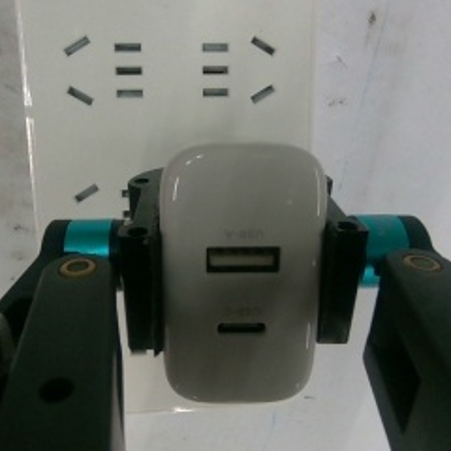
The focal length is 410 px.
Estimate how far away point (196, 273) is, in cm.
7.8
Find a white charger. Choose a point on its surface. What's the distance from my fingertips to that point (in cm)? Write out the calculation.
Where the fingertips would meet: at (225, 248), depth ≈ 11.2 cm
White charger: at (241, 190), depth ≈ 7.5 cm
Ahead = object depth - fingertip depth = 7.5 - 11.2 = -3.7 cm
Right of the fingertips ≈ 0.0 cm
Down from the fingertips ≈ -1.3 cm
Total distance = √(ahead² + right² + down²) = √((-3.7)² + 0.0² + (-1.3)²) = 3.9 cm
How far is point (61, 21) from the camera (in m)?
0.11
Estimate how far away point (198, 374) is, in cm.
8.4
